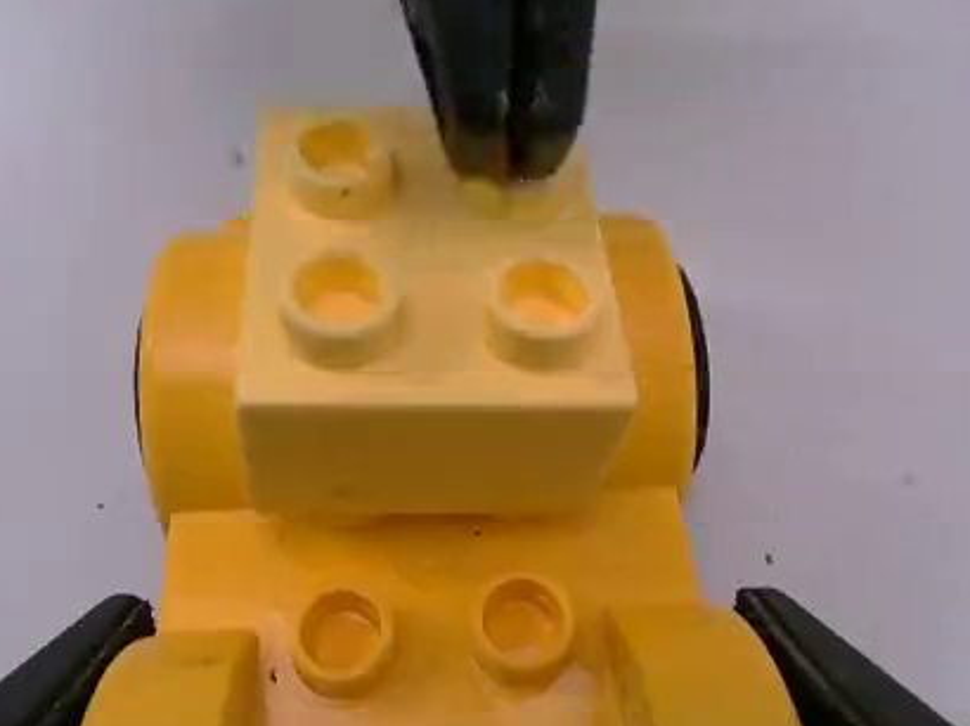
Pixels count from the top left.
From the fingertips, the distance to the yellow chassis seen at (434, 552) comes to 1.3 centimeters.
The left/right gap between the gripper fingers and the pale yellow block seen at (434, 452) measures 0.2 centimeters to the left.
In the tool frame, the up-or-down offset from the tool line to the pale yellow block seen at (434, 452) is 2.7 centimeters up.
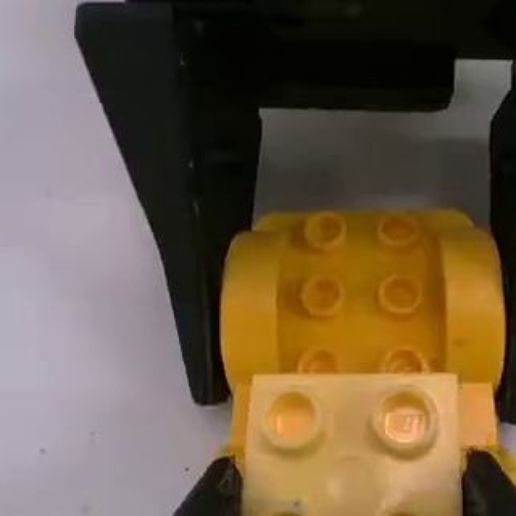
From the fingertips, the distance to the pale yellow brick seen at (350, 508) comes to 0.9 centimeters.
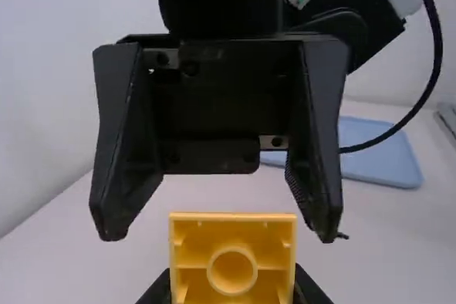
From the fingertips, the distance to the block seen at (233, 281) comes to 1.6 centimeters.
